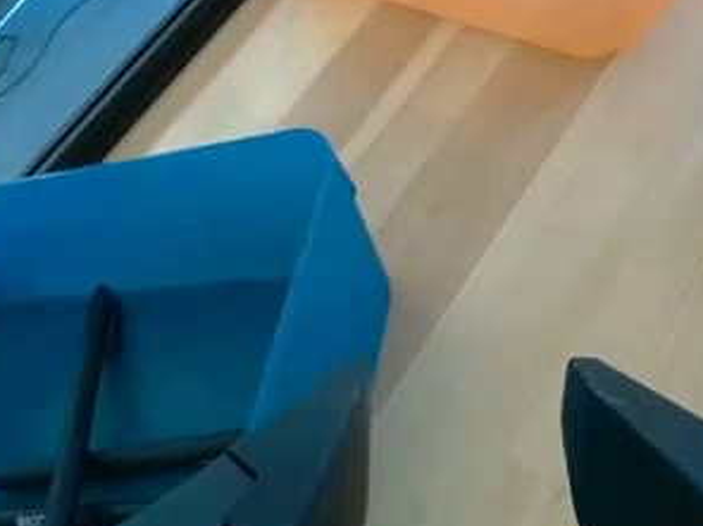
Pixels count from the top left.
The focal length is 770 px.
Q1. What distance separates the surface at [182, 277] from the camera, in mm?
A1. It's roughly 334 millimetres from the lens.

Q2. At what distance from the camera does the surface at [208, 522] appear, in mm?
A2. Roughly 63 millimetres from the viewpoint.

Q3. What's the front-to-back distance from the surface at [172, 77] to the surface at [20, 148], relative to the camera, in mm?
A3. It's 1987 millimetres deeper.

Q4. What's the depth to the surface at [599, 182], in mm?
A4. That's 276 millimetres.

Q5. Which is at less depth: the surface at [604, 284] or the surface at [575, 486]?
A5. It's the surface at [575, 486].

